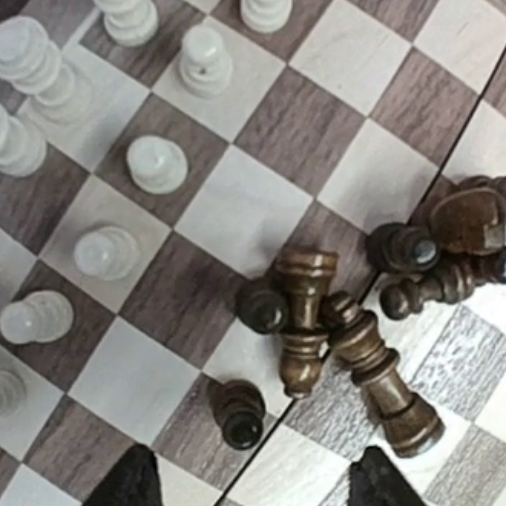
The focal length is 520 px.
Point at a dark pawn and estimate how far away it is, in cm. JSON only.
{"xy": [397, 249], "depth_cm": 13.2}
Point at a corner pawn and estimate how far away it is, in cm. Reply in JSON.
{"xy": [264, 3], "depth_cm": 14.6}
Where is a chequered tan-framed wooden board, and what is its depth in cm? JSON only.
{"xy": [414, 74], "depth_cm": 15.8}
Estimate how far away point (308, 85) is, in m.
0.156
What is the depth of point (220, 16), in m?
0.156
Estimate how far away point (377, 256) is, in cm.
14.6
